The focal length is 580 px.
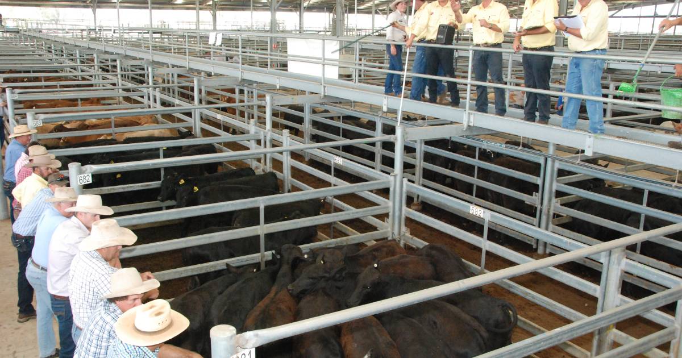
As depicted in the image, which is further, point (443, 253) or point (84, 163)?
point (84, 163)

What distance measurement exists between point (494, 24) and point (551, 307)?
3.66 meters

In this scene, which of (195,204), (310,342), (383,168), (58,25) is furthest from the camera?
(58,25)

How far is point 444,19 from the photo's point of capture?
777 centimetres

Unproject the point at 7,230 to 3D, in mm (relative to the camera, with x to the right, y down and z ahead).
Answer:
(-5198, 811, 8992)

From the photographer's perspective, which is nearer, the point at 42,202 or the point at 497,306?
the point at 497,306

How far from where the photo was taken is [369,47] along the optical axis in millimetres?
19812

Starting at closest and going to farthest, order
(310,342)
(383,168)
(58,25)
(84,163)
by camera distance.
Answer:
(310,342) → (84,163) → (383,168) → (58,25)

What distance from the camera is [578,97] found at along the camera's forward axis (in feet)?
16.4

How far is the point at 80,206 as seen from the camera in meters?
4.41

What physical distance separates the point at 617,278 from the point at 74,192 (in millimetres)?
4176

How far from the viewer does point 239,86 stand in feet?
43.7

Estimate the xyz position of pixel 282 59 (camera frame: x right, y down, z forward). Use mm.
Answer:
(-1089, -2237, 10781)

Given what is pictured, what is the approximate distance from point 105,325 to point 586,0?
5.15m

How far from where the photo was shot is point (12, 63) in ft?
51.4

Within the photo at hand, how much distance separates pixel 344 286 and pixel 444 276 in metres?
0.97

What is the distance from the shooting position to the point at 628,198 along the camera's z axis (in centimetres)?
793

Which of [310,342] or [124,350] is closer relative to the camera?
[124,350]

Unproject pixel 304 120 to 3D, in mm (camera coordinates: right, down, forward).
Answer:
(-832, -1336, 13094)

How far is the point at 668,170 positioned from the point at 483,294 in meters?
5.64

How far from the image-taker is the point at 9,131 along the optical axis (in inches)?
400

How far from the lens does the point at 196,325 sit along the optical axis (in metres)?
4.65

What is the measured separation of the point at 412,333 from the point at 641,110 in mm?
7391
